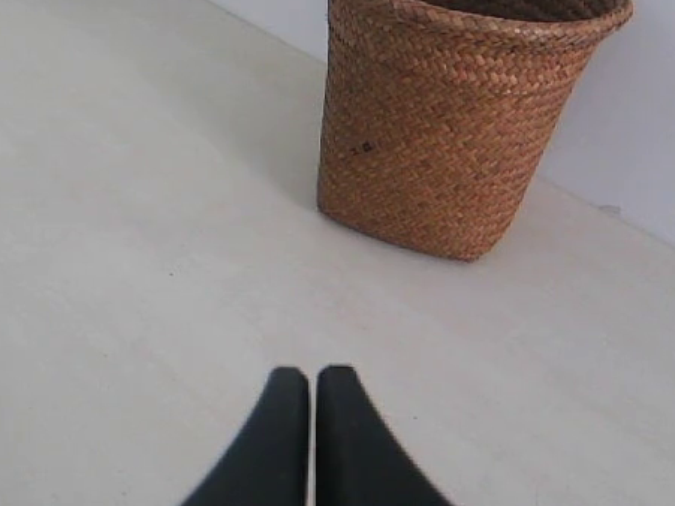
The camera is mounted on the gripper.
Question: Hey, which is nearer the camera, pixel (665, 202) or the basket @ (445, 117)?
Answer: The basket @ (445, 117).

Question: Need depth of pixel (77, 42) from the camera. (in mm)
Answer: Approx. 900 mm.

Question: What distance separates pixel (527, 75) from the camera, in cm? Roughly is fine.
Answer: Approx. 54 cm.

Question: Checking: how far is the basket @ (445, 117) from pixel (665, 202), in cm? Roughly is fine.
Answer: Approx. 27 cm.

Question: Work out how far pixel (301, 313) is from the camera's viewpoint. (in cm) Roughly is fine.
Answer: Approx. 60 cm.

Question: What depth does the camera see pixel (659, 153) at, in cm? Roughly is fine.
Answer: Approx. 69 cm.

